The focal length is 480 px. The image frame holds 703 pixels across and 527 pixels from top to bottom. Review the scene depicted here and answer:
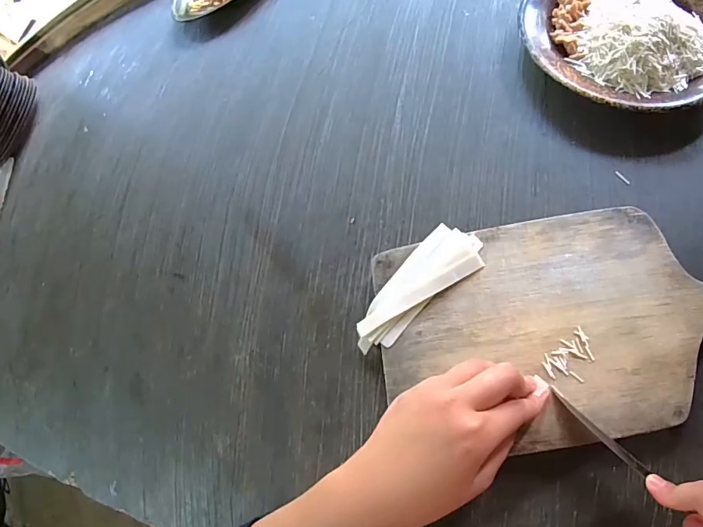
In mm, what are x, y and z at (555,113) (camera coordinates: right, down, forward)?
(161, -130, 358)

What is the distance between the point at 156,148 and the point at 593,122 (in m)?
0.48

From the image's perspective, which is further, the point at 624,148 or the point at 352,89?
the point at 352,89

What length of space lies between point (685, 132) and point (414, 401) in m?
0.30

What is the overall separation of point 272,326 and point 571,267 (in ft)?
0.79

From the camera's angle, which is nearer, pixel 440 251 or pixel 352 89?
pixel 440 251

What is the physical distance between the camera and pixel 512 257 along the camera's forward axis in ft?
1.06

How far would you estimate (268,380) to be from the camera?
15.36 inches

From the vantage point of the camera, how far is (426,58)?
422 millimetres

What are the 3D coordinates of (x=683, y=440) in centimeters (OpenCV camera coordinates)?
(22.6, 11.6, 25.4)

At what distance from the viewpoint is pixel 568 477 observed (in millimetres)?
280

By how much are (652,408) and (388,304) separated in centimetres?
19.9

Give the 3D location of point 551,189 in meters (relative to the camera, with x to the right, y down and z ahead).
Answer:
(0.149, -0.061, 0.341)

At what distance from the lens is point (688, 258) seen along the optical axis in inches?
11.28

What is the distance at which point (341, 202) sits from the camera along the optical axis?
41.0cm

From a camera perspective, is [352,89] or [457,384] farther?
[352,89]

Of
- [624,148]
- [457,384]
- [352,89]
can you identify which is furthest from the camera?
[352,89]

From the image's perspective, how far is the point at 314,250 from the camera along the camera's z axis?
1.336ft

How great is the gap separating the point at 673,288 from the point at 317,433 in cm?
28.7

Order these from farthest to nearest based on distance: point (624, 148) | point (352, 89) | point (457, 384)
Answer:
point (352, 89) > point (624, 148) > point (457, 384)

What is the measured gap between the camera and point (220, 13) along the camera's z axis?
23.26 inches

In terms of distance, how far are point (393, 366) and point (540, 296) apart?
0.378 ft

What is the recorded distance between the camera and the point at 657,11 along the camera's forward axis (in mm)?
301
